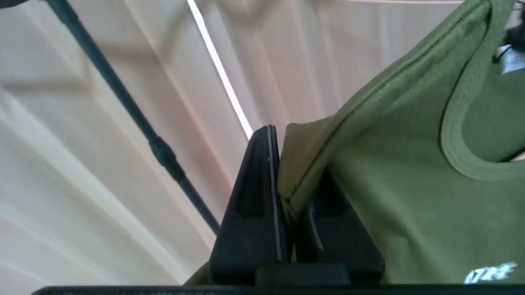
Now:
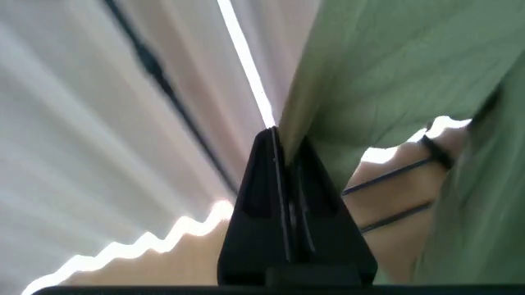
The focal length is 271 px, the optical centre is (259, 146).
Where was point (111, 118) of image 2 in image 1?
[125, 193]
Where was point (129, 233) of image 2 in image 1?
out of view
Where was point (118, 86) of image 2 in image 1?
[134, 164]
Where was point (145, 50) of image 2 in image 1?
[159, 144]
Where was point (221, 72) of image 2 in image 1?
[228, 150]
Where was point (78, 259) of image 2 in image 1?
out of view
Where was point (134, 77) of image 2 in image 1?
[149, 156]
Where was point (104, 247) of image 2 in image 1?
out of view
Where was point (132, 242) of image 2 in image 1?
out of view
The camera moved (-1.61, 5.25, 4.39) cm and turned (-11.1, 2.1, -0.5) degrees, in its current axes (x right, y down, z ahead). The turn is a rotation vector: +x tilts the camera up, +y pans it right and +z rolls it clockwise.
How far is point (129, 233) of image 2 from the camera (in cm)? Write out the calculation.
Same point in image 1: out of view, so can't triangulate
Depth ~ 102.7 cm
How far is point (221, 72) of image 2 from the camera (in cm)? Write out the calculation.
Same point in image 1: (228, 150)
Lens distortion: small
With the camera's turn undone = (228, 150) rotated by (11.1, -2.1, 0.5) degrees = (217, 97)
Disparity in y = 97 - 72 = 25 px
Pixels from centre = 97 - 146 = -49 px
Depth = (focal length * move down - pixels from centre * move ahead) / disparity = (271 * 5.25 - (-49) * 4.39) / 25 = (1422.75 - (-215.11)) / 25 = 1637.86 / 25 = 65.5 cm
